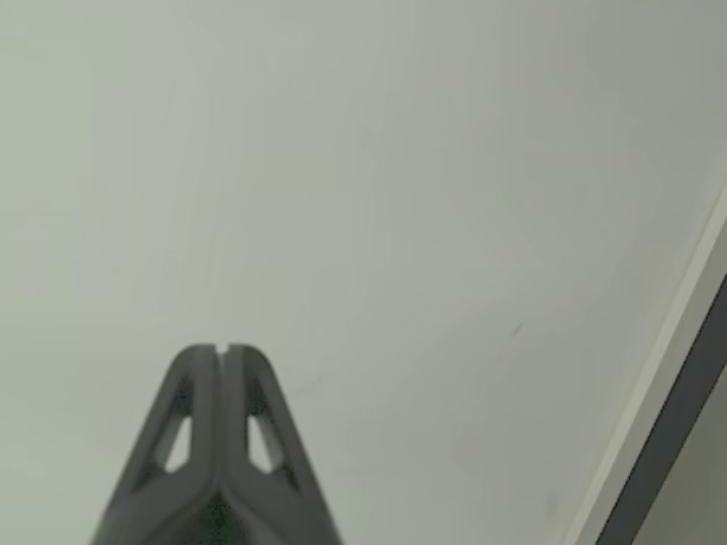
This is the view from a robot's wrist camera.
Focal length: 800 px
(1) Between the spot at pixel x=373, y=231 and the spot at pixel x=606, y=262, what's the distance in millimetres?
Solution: About 193 millimetres.
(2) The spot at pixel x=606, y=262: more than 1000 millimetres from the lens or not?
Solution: No.
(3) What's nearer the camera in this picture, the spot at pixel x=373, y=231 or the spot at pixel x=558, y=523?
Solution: The spot at pixel x=373, y=231.
